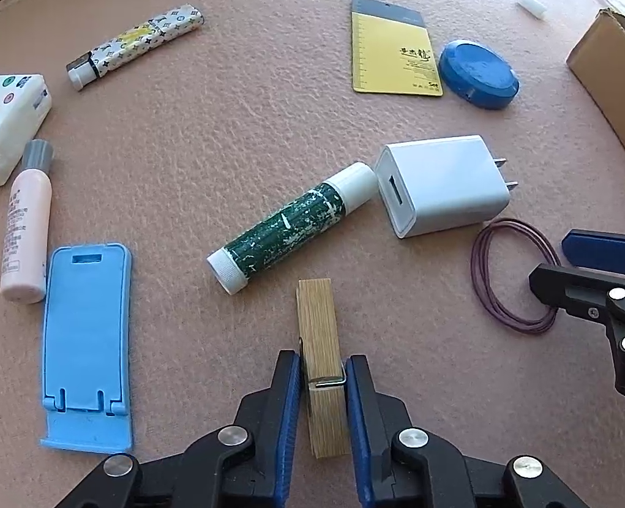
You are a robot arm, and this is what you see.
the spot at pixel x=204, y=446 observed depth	0.073 meters
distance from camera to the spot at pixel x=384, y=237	0.147 meters
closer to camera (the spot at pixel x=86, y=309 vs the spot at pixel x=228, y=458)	the spot at pixel x=228, y=458
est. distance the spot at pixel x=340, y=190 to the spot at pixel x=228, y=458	0.097 meters
